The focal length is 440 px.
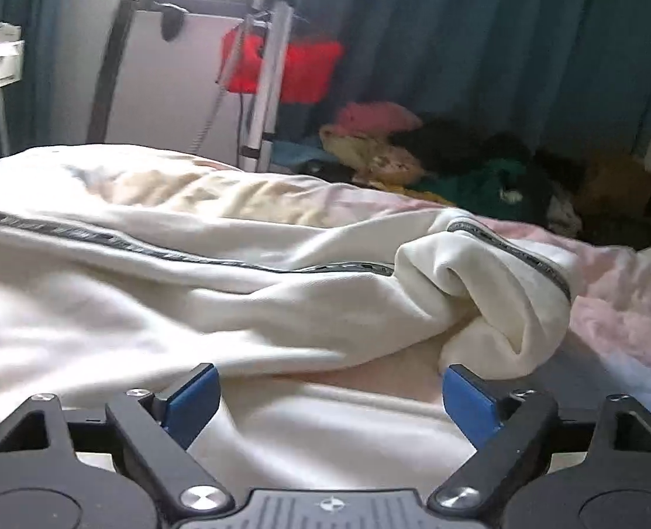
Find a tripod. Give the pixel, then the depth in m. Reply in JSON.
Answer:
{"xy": [269, 52], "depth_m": 1.024}

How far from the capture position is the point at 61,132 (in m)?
1.58

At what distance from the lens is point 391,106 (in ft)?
4.92

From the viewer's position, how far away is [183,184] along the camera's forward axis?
534 mm

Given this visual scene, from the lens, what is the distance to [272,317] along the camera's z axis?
334 millimetres

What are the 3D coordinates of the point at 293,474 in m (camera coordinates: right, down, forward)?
(-0.018, 0.113, 0.217)

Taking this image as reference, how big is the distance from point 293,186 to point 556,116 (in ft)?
5.14

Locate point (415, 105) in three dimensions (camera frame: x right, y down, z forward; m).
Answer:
(0.350, -0.621, 1.611)

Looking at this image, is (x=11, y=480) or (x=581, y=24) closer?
(x=11, y=480)

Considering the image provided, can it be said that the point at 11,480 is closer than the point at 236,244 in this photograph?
Yes

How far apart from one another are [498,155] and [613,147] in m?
0.86

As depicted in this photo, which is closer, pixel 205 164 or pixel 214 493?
pixel 214 493

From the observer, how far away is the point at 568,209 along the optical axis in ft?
4.74

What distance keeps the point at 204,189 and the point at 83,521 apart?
520 millimetres

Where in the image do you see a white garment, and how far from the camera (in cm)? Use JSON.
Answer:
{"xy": [94, 302], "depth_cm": 29.7}

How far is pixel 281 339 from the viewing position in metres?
0.33

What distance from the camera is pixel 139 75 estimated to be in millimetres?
1515

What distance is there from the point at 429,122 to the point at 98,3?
141.7 cm

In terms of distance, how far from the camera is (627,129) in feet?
5.48

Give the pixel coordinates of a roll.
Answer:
[475,302]
